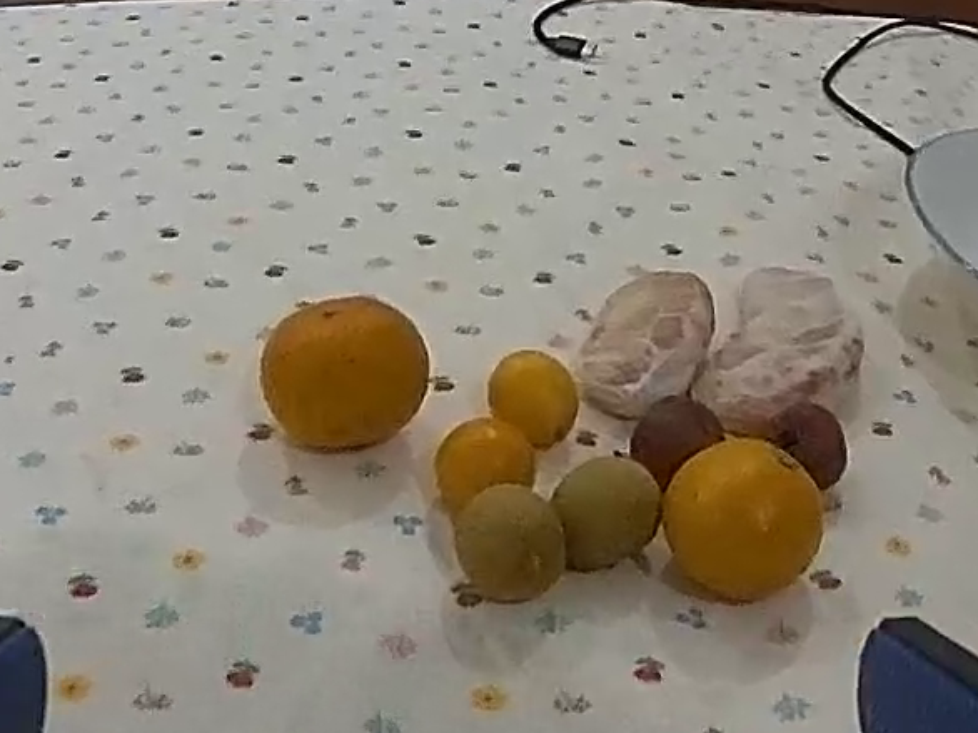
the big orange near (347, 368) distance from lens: 31 centimeters
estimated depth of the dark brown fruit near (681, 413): 32 centimeters
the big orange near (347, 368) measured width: 4 centimeters
